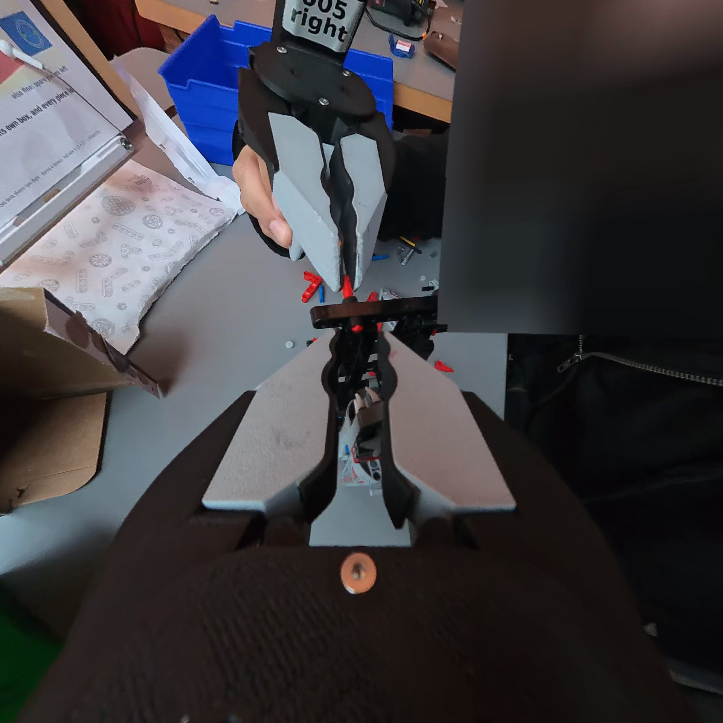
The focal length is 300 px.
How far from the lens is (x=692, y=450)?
21.6 centimetres

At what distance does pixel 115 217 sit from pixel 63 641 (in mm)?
378

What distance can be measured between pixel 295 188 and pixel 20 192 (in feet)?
0.95

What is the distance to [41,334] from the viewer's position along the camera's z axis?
0.19m

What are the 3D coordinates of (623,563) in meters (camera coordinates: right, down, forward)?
(0.223, 0.172, 0.258)

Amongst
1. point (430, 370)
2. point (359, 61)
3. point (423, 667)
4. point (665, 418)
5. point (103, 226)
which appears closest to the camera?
point (423, 667)

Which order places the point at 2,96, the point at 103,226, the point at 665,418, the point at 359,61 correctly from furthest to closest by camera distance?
the point at 359,61 > the point at 103,226 > the point at 2,96 > the point at 665,418

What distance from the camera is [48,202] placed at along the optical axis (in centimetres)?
26.5

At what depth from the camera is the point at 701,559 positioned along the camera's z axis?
0.692 ft

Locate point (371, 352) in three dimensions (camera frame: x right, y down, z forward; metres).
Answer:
(0.005, -0.005, 0.157)

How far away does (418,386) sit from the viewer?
0.10m

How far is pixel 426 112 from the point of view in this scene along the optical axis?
54.8 centimetres

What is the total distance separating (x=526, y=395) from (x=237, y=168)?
1.143ft

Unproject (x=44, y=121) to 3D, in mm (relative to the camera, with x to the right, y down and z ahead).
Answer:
(-288, -218, 276)

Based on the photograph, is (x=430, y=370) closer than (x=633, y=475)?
Yes

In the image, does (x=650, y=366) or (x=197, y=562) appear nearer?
(x=197, y=562)

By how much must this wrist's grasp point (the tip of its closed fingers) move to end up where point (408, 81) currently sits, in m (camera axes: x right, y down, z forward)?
(0.083, -0.477, 0.381)

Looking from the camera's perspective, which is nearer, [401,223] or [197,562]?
[197,562]

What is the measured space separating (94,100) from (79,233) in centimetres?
13.6

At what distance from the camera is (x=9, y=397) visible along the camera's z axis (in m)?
0.25

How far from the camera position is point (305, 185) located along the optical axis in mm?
148

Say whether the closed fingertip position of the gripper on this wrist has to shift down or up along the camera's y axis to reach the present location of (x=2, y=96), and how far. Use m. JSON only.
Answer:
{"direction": "up", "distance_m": 0.206}

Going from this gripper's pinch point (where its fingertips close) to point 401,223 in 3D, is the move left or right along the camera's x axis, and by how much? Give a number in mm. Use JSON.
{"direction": "right", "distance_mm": 50}

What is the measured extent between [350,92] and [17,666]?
0.37 meters

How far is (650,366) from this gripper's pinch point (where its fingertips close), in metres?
0.26

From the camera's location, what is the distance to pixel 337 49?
0.19 metres

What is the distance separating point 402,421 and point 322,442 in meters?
0.02
